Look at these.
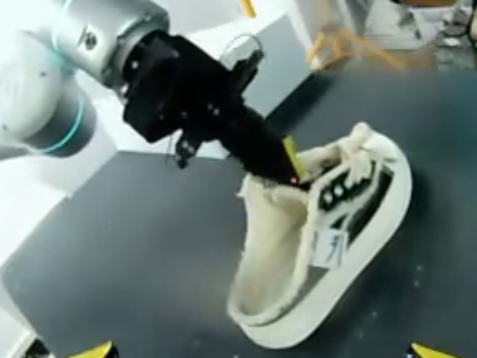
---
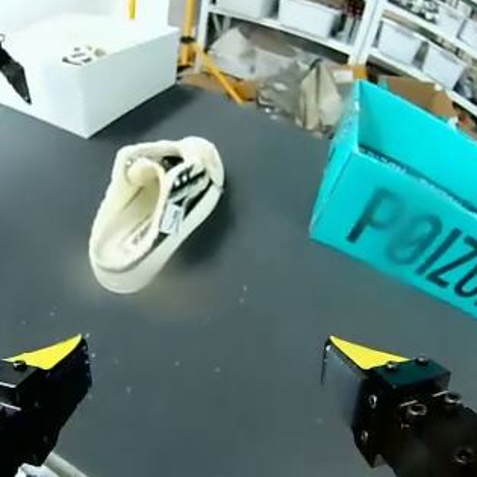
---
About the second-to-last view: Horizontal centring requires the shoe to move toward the left.
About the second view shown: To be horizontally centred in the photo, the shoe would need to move right.
